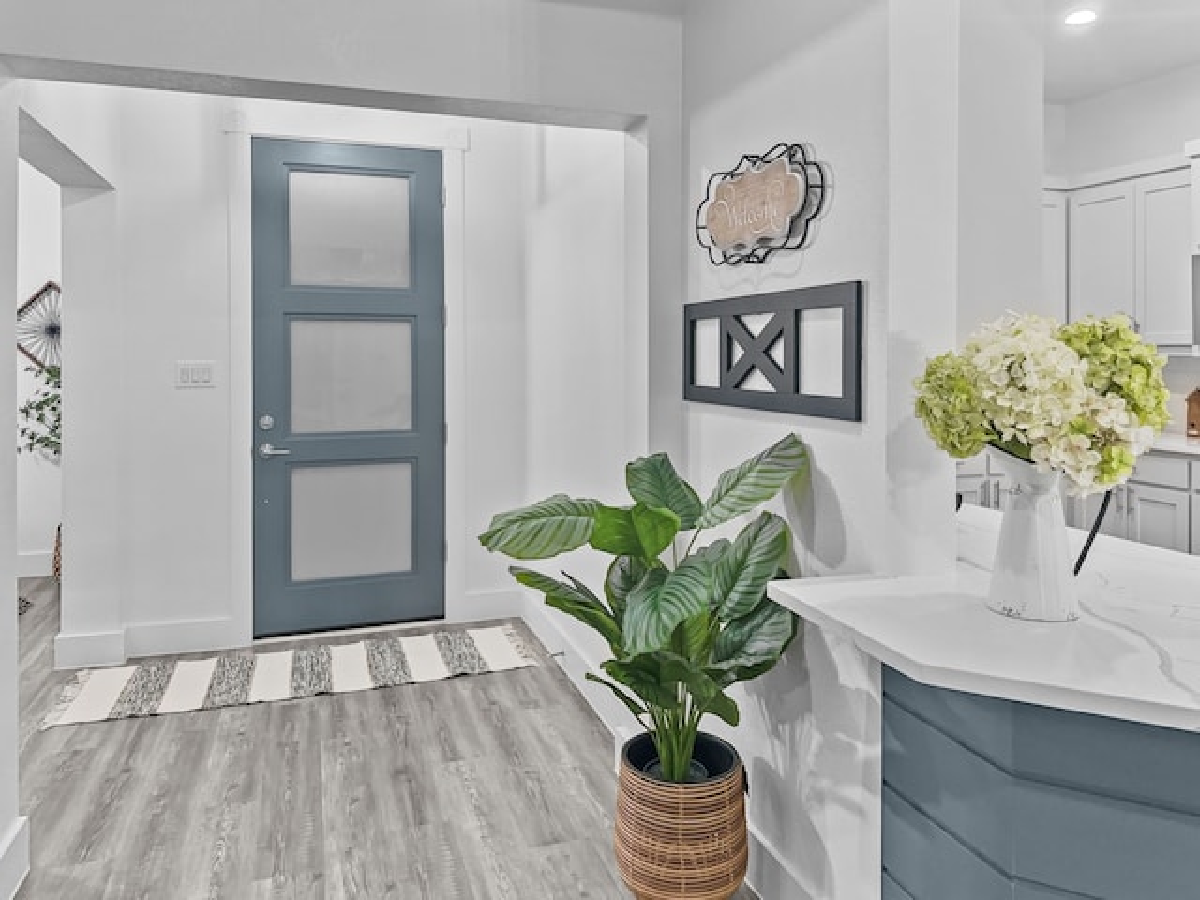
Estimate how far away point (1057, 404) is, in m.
1.34
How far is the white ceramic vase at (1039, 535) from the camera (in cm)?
142.1
